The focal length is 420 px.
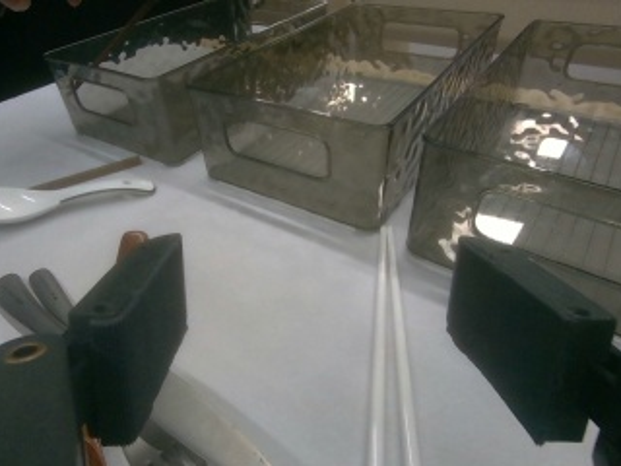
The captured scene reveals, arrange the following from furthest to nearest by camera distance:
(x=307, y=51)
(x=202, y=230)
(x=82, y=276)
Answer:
1. (x=307, y=51)
2. (x=202, y=230)
3. (x=82, y=276)

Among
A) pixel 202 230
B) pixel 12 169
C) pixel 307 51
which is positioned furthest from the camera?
pixel 307 51

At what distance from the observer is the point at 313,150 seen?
327mm

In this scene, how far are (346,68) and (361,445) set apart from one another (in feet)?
1.367

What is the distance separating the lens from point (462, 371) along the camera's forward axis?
0.665 ft

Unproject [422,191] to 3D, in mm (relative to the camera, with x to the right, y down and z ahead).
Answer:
(59, -22, 231)

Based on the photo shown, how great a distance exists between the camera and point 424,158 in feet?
0.719

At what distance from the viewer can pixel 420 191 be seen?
0.761 ft

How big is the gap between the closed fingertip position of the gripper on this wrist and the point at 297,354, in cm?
11.2

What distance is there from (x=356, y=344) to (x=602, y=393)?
0.150 m

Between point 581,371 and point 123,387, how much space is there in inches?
2.92

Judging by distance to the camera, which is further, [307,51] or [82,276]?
[307,51]

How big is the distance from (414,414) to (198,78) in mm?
255

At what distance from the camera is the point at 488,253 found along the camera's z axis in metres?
0.094

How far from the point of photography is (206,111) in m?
0.291

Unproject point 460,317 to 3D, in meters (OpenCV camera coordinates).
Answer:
(0.035, 0.020, 0.101)

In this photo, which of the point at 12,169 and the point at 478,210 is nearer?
the point at 478,210

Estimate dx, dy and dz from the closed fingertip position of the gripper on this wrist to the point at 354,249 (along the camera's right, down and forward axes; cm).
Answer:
(2.7, 0.4, 15.6)

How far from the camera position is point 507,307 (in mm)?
85

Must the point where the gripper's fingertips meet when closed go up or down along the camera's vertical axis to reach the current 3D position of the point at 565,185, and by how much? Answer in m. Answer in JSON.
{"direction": "up", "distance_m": 0.027}

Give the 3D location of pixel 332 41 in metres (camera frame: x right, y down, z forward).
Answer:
(0.023, -0.205, 0.454)

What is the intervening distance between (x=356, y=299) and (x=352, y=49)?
344 millimetres

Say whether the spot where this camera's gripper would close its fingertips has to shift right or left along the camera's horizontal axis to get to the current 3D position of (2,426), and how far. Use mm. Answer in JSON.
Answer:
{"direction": "left", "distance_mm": 36}

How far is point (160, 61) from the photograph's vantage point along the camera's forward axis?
0.478m

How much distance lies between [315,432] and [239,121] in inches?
7.64

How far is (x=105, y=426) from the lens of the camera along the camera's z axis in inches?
2.56
